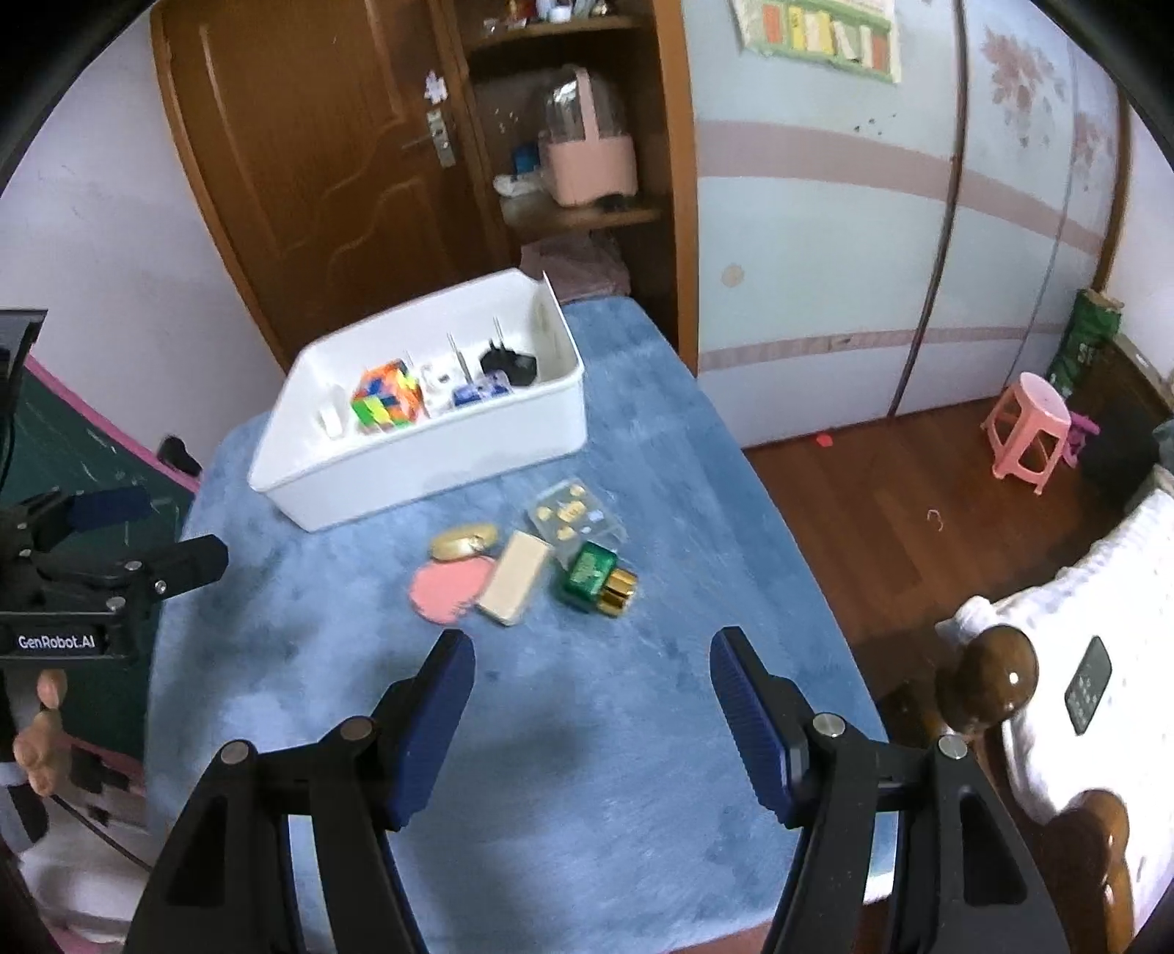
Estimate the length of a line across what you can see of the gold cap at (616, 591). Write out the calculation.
Physical span ≈ 3.0 cm
Opposite edges: (606, 613), (627, 570)
Span in the image = √((627 − 606)² + (613 − 570)²) = 48 px
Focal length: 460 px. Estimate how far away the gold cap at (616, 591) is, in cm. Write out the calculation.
Distance from the camera = focal length × physical span ÷ span in the image = 460 × 3.0 ÷ 48 = 28.8 cm
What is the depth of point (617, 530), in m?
0.303
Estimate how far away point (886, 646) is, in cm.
83.7
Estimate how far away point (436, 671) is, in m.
0.090
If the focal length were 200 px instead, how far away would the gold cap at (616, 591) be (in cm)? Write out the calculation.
Distance from the camera = focal length × physical span ÷ span in the image = 200 × 3.0 ÷ 48 = 12.5 cm
